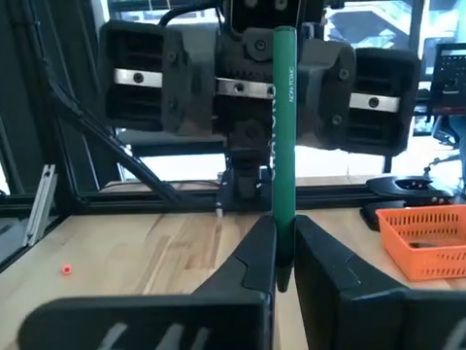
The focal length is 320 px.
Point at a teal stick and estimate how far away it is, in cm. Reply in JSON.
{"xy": [285, 40], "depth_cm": 9.4}
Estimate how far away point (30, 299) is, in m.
0.40
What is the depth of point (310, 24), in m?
0.21
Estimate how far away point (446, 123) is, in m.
2.78
